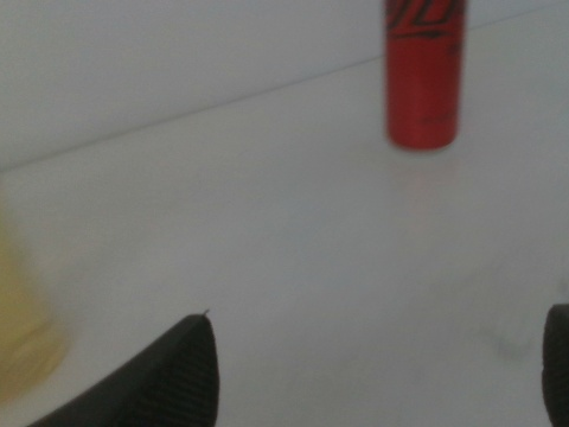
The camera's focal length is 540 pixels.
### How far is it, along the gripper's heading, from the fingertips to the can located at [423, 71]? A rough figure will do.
0.27 m

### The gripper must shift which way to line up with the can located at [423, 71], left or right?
Right

